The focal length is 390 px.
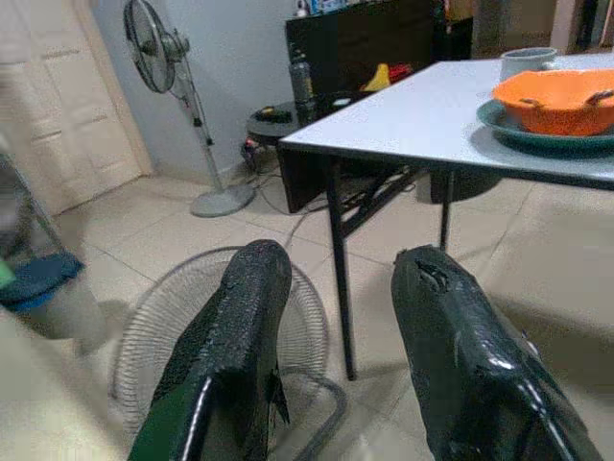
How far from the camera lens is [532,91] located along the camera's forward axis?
56.2cm

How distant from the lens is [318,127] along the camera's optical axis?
76.2 centimetres

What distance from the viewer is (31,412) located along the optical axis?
297mm

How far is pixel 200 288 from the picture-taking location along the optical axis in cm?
75.3

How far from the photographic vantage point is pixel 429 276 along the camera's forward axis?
78mm

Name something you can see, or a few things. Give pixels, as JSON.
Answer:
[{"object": "tall standing fan", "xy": [174, 48]}]

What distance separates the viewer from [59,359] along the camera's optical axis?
1.138 ft

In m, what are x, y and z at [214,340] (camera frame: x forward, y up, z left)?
(0.063, -0.018, 0.016)

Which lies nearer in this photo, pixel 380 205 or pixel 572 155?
pixel 572 155

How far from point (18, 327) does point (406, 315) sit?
1.483 feet

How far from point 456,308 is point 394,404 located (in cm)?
97.1

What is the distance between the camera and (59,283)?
113.1 cm

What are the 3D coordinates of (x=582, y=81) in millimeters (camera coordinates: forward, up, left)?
(543, 208, -379)

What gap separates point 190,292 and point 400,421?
56.5cm

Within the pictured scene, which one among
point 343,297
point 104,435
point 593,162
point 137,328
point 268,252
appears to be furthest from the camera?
point 343,297

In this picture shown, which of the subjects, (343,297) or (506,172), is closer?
(506,172)

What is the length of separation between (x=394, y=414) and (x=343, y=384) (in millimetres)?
149

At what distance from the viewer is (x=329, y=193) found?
76.4cm
